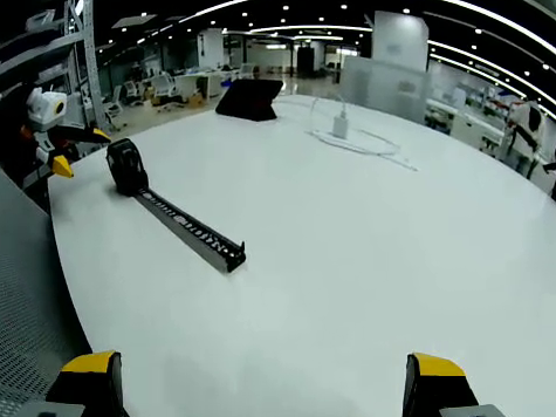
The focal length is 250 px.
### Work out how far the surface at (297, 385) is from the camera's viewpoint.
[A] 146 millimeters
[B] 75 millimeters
A

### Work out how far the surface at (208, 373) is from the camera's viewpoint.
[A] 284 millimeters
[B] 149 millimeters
B

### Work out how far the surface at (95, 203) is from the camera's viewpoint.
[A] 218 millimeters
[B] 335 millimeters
B

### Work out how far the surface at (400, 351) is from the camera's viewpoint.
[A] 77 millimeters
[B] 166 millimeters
B

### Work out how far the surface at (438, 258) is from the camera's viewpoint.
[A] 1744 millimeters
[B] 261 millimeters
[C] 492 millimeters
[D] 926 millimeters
B

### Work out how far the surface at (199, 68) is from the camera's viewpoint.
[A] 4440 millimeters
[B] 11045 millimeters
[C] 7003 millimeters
A

